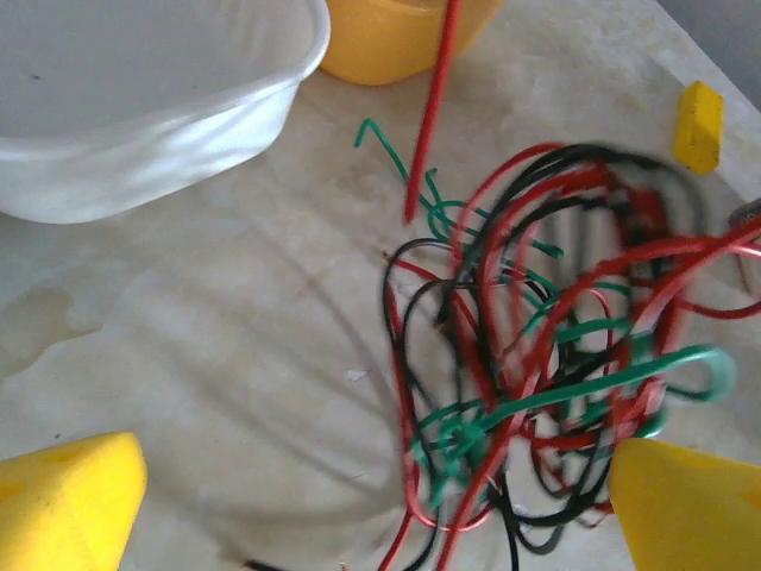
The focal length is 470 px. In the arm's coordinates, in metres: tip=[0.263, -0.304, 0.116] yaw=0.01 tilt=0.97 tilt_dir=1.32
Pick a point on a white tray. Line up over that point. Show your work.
White tray: at (133, 100)
Where the gripper would land: (282, 490)
Gap right in the picture ~ -0.089 m
Gap up in the picture ~ 0.169 m
Picture right, in the arm's axes = (cos(yaw), sin(yaw)) = (cos(0.01), sin(0.01)) = (1.000, 0.010)
Picture up, in the arm's axes = (-sin(yaw), cos(yaw)) = (-0.010, 1.000)
Move = gap right * picture right + gap up * picture up = -0.089 * (1.000, 0.010) + 0.169 * (-0.010, 1.000) = (-0.091, 0.168) m
Goal = tip + move = (0.263, -0.304) + (-0.091, 0.168) = (0.172, -0.136) m
Distance to move = sqrt((-0.091)**2 + 0.168**2) = 0.191 m
Already lined up (within 0.02 m)? 0.191 >= 0.02, so no
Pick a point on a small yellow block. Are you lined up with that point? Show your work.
Small yellow block: at (702, 106)
Where the gripper would land: (282, 490)
Gap right in the picture ~ 0.306 m
Gap up in the picture ~ 0.291 m
Picture right, in the arm's axes = (cos(yaw), sin(yaw)) = (cos(0.01), sin(0.01)) = (1.000, 0.010)
Picture up, in the arm's axes = (-sin(yaw), cos(yaw)) = (-0.010, 1.000)
Move = gap right * picture right + gap up * picture up = 0.306 * (1.000, 0.010) + 0.291 * (-0.010, 1.000) = (0.303, 0.294) m
Goal = tip + move = (0.263, -0.304) + (0.303, 0.294) = (0.566, -0.010) m
Distance to move = sqrt(0.303**2 + 0.294**2) = 0.422 m
Lined up (within 0.02 m)? 0.422 >= 0.02, so no
